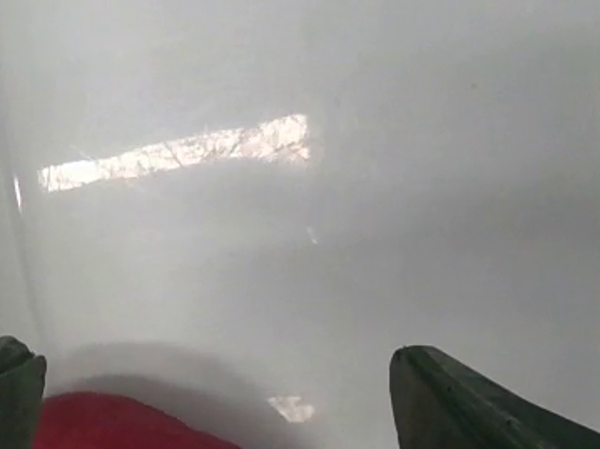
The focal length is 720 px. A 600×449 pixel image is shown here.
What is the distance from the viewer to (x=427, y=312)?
9.49 inches

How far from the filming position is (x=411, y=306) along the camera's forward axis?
24.1 centimetres

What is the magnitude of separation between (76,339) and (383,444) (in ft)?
0.37

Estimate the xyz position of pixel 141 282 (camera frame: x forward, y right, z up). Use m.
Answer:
(0.245, -0.055, -0.020)

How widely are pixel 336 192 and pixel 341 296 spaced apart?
1.36 inches

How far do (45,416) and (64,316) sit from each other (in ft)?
0.13

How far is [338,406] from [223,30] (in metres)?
0.13

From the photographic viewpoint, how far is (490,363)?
242 mm

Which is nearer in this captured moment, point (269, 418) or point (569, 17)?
point (569, 17)

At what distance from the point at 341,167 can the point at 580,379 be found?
0.10 m

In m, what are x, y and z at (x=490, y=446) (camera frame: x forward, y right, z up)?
(0.095, 0.025, -0.029)

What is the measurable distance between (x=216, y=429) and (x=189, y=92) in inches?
4.60

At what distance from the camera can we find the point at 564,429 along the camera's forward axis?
3.76 inches

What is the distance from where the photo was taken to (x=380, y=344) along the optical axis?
24.3cm

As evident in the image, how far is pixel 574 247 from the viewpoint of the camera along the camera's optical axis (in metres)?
0.24

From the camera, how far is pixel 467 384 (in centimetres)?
11.3

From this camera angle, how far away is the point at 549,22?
229 mm

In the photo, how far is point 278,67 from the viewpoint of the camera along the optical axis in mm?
234

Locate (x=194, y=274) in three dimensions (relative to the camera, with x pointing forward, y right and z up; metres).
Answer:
(0.244, -0.036, -0.017)
